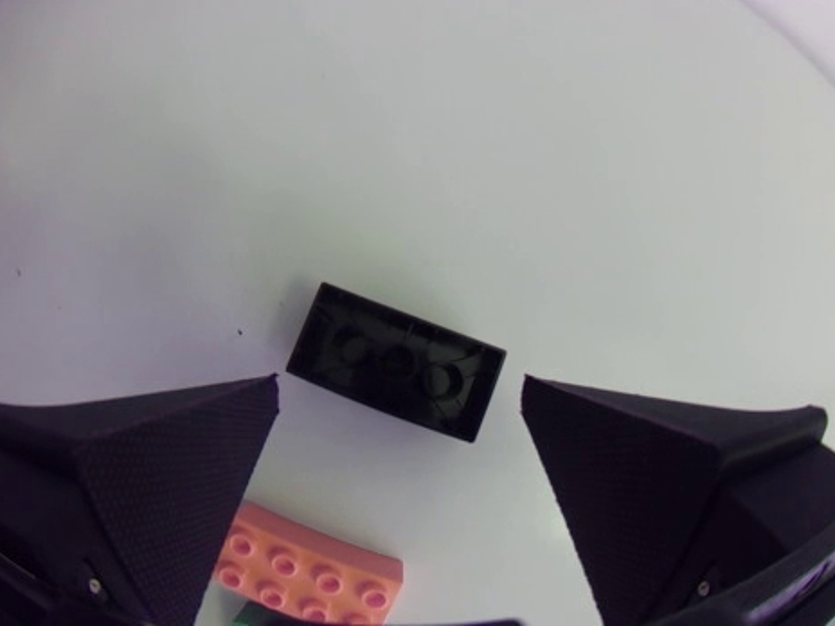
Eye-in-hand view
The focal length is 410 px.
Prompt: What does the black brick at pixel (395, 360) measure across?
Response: 3.2 cm

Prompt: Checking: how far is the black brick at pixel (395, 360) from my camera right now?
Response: 12.6 cm

